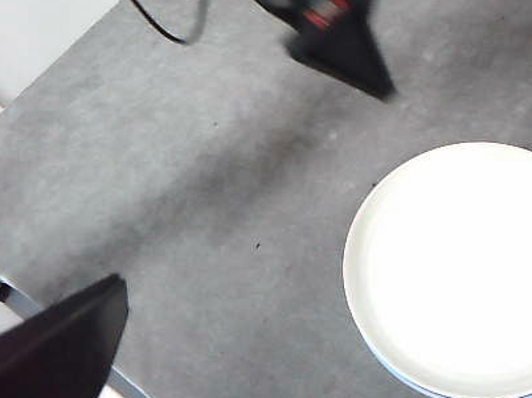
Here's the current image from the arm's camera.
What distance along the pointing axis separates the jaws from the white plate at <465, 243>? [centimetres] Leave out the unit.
31.8
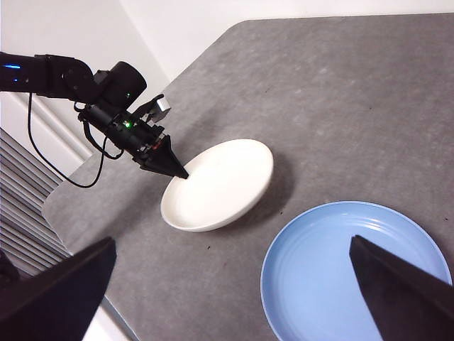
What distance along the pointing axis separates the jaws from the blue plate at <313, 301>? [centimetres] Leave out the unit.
18.6
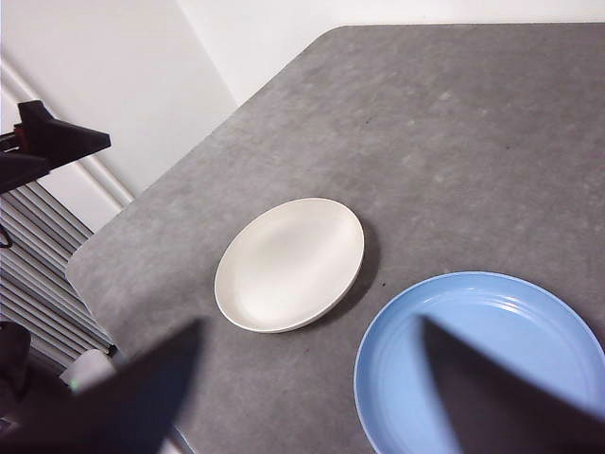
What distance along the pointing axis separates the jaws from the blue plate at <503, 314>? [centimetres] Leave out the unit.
23.1
